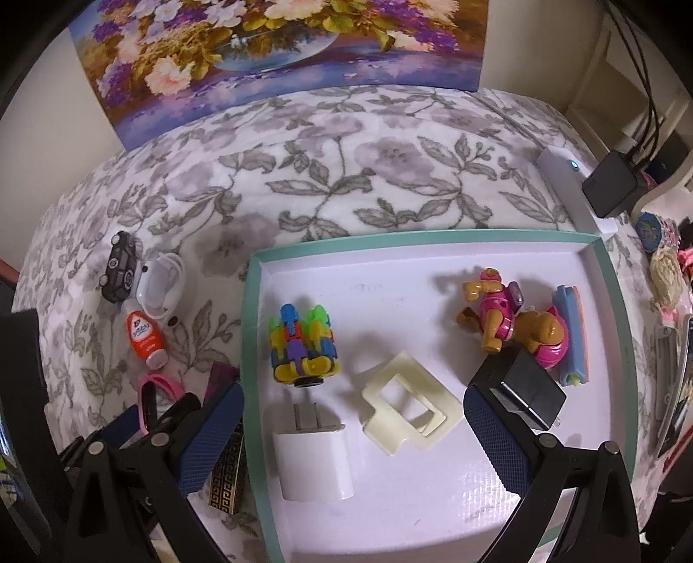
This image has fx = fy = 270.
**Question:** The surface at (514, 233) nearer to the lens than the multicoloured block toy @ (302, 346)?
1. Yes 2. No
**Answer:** 2

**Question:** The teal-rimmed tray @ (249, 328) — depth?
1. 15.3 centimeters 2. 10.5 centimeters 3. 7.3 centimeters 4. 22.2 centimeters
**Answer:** 1

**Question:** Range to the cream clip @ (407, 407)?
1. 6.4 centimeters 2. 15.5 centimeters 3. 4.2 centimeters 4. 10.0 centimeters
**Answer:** 2

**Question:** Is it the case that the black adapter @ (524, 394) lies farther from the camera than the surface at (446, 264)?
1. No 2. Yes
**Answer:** 1

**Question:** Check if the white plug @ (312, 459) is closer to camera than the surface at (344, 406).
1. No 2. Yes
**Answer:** 2

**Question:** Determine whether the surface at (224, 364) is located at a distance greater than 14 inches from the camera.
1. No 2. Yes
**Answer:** 1

